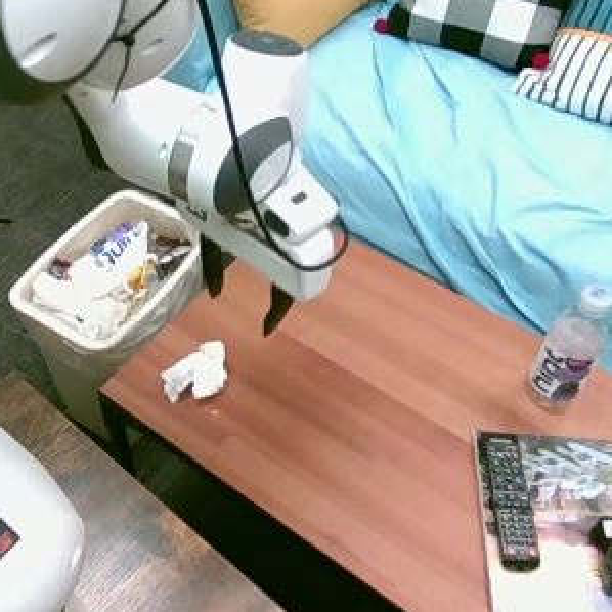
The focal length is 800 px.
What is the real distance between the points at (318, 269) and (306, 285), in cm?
2.1
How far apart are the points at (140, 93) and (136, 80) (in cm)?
19.7
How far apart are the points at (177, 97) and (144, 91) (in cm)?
3.0
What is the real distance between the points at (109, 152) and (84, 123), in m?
0.034
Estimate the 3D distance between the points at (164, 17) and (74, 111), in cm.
22.9
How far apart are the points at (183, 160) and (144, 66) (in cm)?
18.6
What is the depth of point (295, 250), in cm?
79.1
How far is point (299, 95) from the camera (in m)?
0.742
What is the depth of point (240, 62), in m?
0.706
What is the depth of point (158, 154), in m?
0.692
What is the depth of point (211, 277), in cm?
95.5
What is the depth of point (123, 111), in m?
0.703
